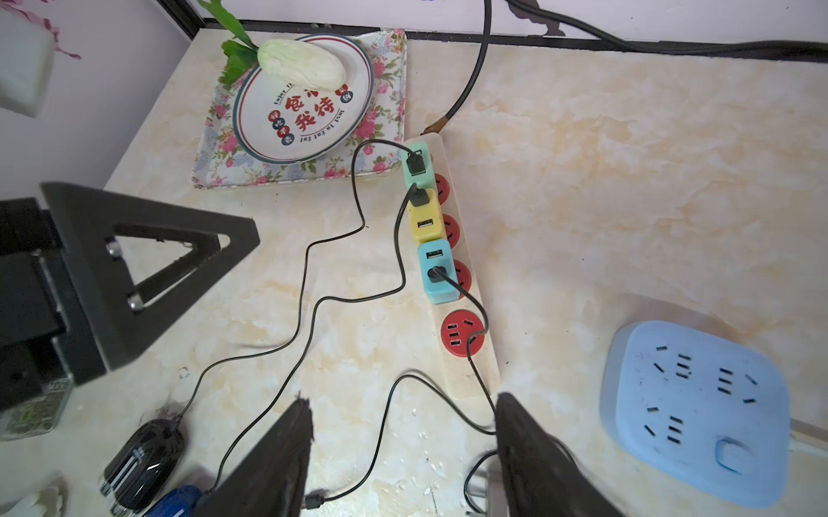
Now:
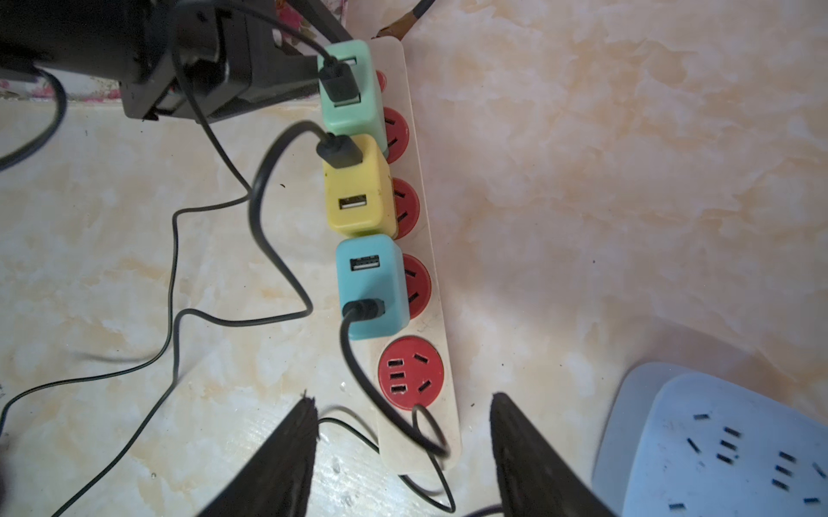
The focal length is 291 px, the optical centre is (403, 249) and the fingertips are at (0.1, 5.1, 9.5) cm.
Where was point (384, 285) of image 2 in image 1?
[446, 264]
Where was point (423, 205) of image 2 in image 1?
[462, 230]
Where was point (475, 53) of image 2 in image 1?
[487, 135]
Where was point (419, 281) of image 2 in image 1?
[464, 275]
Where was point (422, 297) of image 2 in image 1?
[466, 285]
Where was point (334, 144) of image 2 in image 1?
[418, 193]
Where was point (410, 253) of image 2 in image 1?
[456, 258]
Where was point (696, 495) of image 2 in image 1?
[665, 400]
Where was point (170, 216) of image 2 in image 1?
[295, 251]
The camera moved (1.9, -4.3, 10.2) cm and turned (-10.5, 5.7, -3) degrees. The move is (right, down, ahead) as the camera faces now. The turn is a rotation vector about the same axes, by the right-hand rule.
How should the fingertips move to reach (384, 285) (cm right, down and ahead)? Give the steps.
Same point in image 1: (446, 264)
Lens distortion: small
Corrected for the turn = (446, 264) rotated by (10.5, -5.7, 3) degrees = (417, 212)
Disparity in y = 212 - 285 = -73 px
Pixels from centre = 212 - 249 = -37 px
Depth = (focal length × move down - pixels from centre × move ahead) / disparity = (291 × (-4.3) - (-37) × 10.2) / (-73) = (-1251.3 - (-377.4)) / (-73) = -873.9 / (-73) = 12.0 cm
Right of the camera = (x - centre x) × depth / focal length = (384 - 403) × 12.0 / 291 = -0.8 cm
Down from the camera = (y - centre y) × depth / focal length = (285 - 249) × 12.0 / 291 = 1.5 cm
Offset = (right, down, depth) - fingertips = (-0.8, 1.5, 12.0) - (0.1, 5.1, 9.5) = (-0.9, -3.6, 2.5) cm
Is that point where the fingertips would close? no
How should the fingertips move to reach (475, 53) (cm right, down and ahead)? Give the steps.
Same point in image 1: (487, 135)
Lens distortion: small
Corrected for the turn = (487, 135) rotated by (10.5, -5.7, 3) degrees = (470, 76)
Disparity in y = 76 - 53 = 23 px
Pixels from centre = 76 - 249 = -173 px
Depth = (focal length × move down - pixels from centre × move ahead) / disparity = (291 × (-4.3) - (-173) × 10.2) / 23 = (-1251.3 - (-1764.6)) / 23 = 513.3 / 23 = 22.3 cm
Right of the camera ≈ 5.5 cm
Down from the camera ≈ -14.0 cm
Offset = (right, down, depth) - fingertips = (5.5, -14.0, 22.3) - (0.1, 5.1, 9.5) = (5.4, -19.1, 12.8) cm
Is that point where the fingertips would close? no
